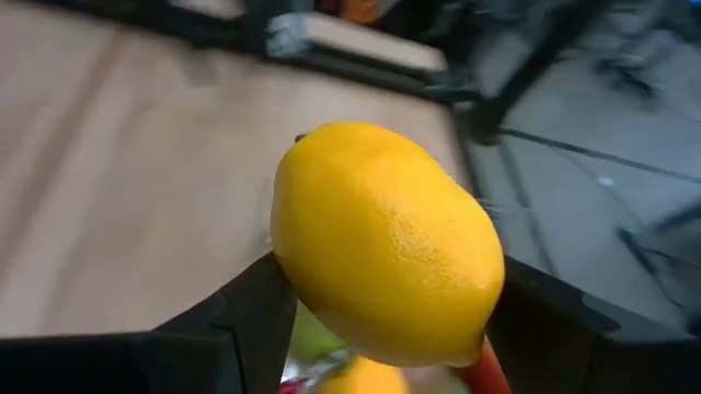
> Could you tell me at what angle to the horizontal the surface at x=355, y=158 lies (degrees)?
26°
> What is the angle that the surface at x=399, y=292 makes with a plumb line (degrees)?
45°
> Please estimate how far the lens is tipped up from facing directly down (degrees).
39°
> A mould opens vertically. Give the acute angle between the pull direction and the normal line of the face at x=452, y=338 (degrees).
56°
